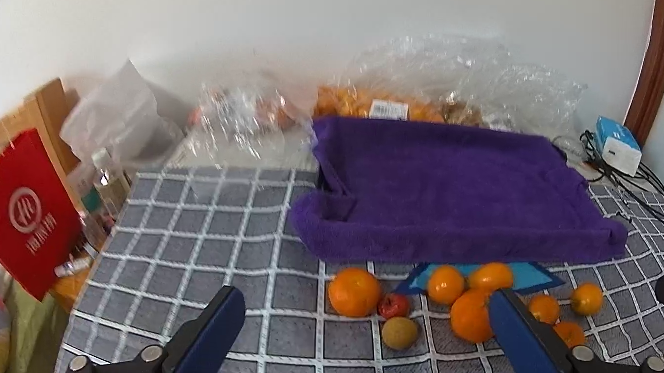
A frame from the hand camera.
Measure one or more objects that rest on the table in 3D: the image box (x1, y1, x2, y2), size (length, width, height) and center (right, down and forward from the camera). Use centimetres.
red apple: [377, 293, 410, 320]; [2.1, 1.7, 1.6]; [4.5, 9.3, 21.3] cm

